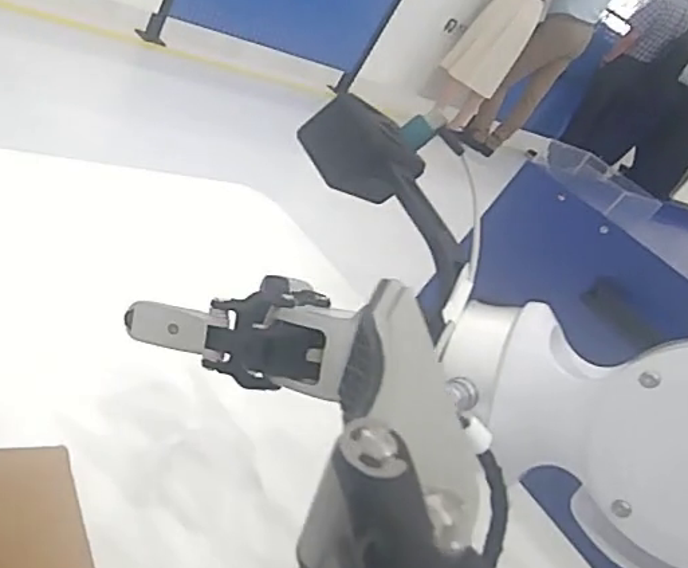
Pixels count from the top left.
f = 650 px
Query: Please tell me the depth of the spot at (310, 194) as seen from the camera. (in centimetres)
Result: About 275.9 cm
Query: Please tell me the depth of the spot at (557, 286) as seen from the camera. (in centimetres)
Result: About 66.2 cm
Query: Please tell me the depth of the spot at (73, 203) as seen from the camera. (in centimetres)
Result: About 55.0 cm
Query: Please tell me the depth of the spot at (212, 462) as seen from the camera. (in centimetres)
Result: About 40.9 cm
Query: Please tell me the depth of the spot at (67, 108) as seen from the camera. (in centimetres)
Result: About 222.7 cm
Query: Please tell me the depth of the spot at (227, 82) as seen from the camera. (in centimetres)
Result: About 335.6 cm
